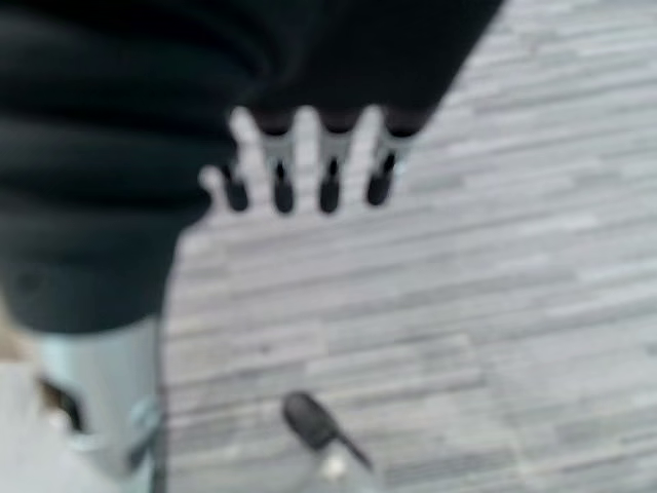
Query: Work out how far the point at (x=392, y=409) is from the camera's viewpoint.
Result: 51.4 centimetres
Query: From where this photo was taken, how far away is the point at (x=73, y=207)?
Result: 6.5 centimetres
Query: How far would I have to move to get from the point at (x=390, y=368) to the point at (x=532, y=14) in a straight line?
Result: 95.8 centimetres
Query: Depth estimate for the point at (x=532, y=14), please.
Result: 82.1 centimetres
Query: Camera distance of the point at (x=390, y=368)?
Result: 53.7 centimetres
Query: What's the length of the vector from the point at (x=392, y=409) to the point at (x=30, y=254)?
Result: 52.6 centimetres
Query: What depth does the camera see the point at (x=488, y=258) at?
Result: 58.7 centimetres
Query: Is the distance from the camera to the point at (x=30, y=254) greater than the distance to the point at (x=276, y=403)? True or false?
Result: False
